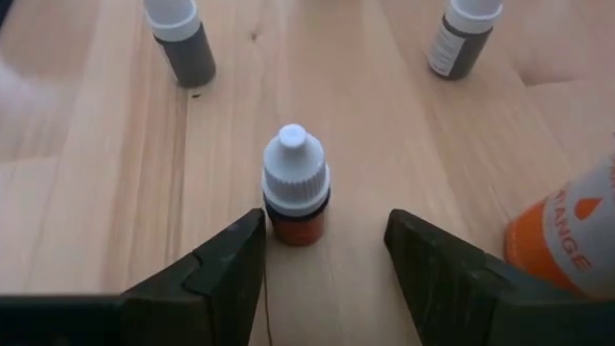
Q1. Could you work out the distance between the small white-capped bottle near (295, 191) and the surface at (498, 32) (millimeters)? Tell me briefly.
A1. Straight-line distance, the small white-capped bottle near (295, 191) to the surface at (498, 32): 135 mm.

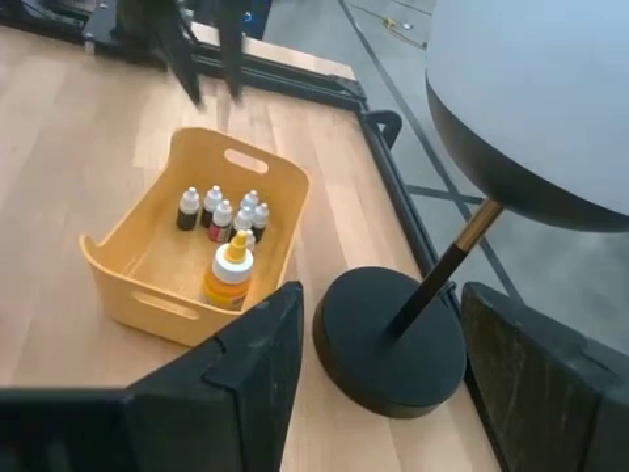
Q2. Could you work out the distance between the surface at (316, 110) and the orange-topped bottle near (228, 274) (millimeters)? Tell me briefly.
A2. Straight-line distance, the surface at (316, 110) to the orange-topped bottle near (228, 274): 482 mm.

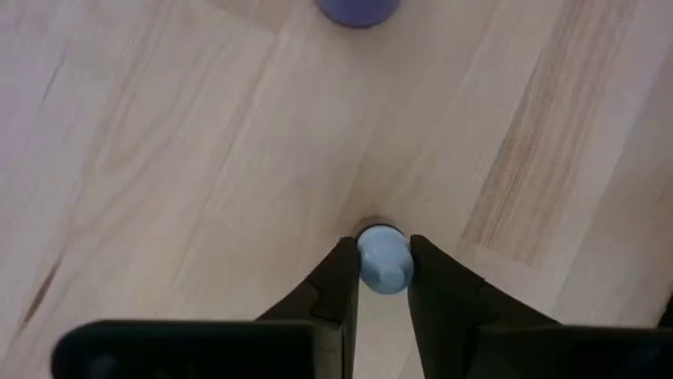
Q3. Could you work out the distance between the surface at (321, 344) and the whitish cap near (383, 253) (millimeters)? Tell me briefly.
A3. Straight-line distance, the surface at (321, 344) to the whitish cap near (383, 253): 57 mm.

